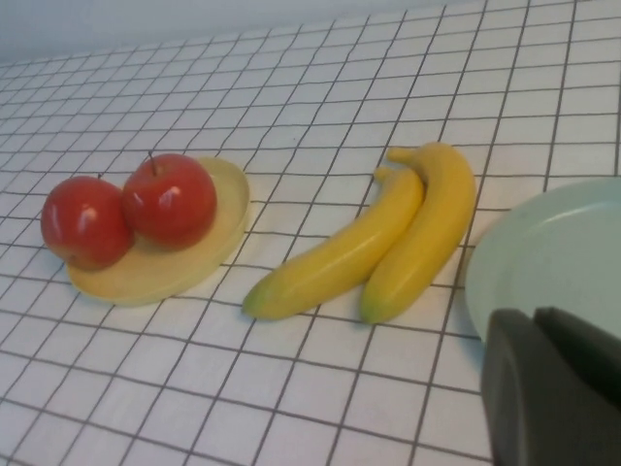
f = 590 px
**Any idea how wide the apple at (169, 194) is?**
8.0 cm

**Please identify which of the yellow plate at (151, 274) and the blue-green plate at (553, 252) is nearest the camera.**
the blue-green plate

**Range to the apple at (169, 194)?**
49.8 cm

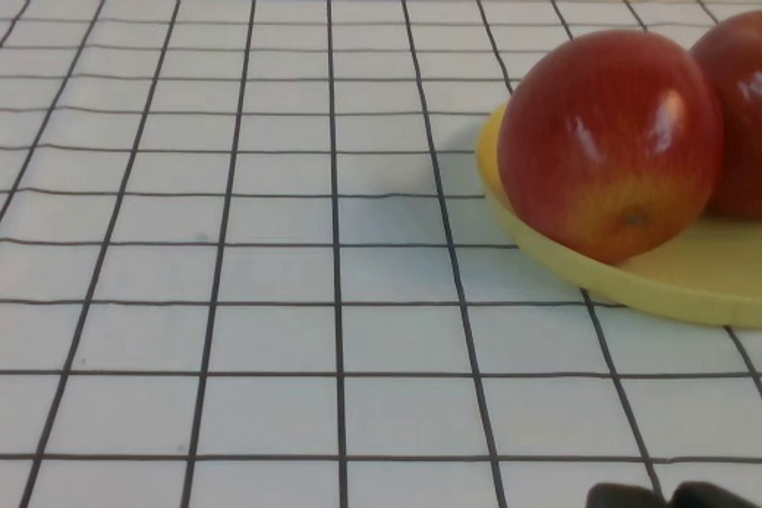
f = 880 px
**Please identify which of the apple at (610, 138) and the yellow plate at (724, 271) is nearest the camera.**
the apple

